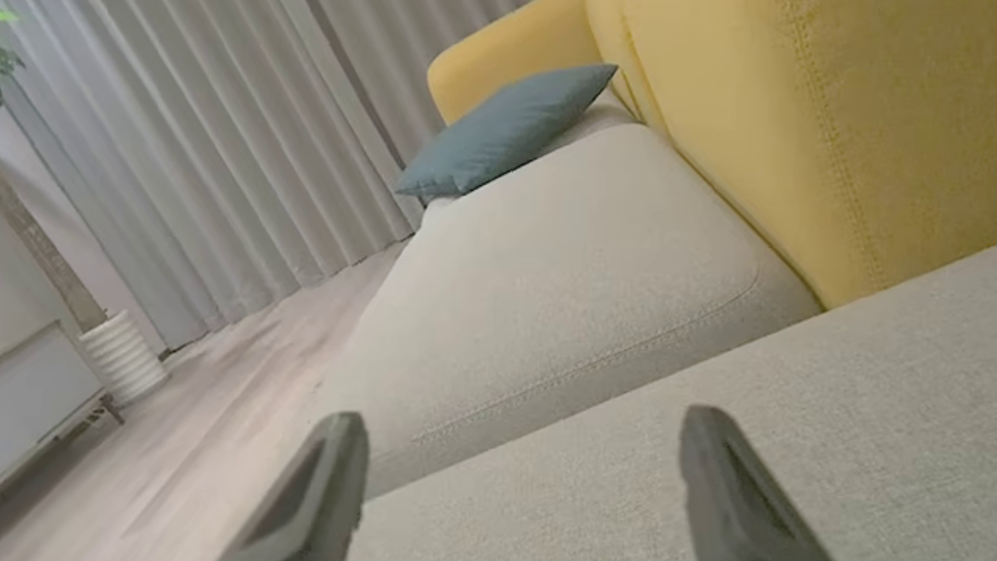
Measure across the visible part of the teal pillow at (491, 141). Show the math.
Actual size ≈ 51.4 cm
Opposite edges: (416, 197), (596, 65)
Apparent size = √((596 - 416)² + (197 - 65)²) = 223 px
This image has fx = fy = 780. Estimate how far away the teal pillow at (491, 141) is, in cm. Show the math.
Distance = focal length · actual size / apparent size = 780 · 51.4 / 223 = 179.8 cm
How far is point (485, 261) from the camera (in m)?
1.012
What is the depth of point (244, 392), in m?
2.657
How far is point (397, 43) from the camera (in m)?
3.605
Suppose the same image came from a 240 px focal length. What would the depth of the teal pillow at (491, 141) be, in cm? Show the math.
Distance = focal length · actual size / apparent size = 240 · 51.4 / 223 = 55.3 cm
